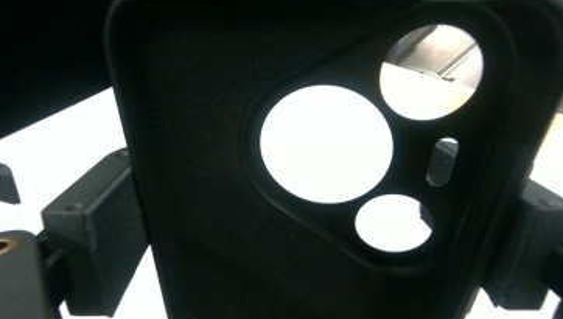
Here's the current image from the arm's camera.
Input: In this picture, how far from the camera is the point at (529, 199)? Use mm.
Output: 71
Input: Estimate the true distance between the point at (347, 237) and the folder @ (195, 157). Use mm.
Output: Not in the image.
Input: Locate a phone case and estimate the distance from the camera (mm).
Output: (249, 238), 74 mm
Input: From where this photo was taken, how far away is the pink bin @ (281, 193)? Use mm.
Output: No pink bin in this image.
